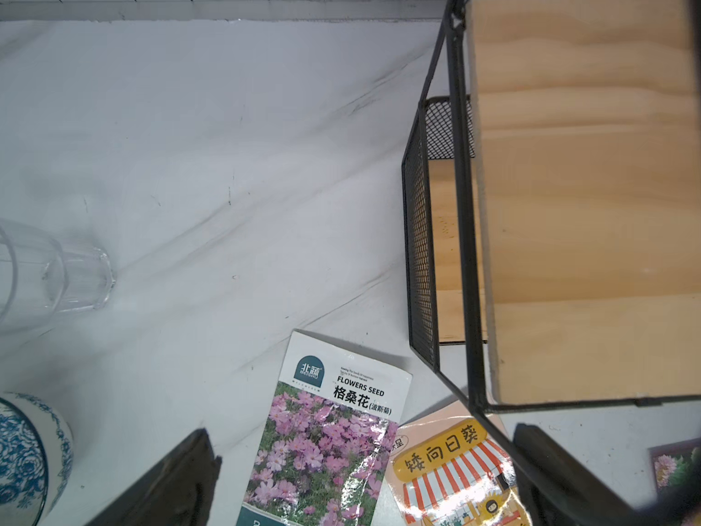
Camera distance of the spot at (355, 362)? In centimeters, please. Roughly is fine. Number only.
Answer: 27
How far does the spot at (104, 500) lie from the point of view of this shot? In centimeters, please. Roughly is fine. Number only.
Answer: 27
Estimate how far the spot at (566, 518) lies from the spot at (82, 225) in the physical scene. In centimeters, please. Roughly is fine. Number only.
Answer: 37
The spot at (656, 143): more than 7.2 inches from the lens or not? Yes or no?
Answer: No
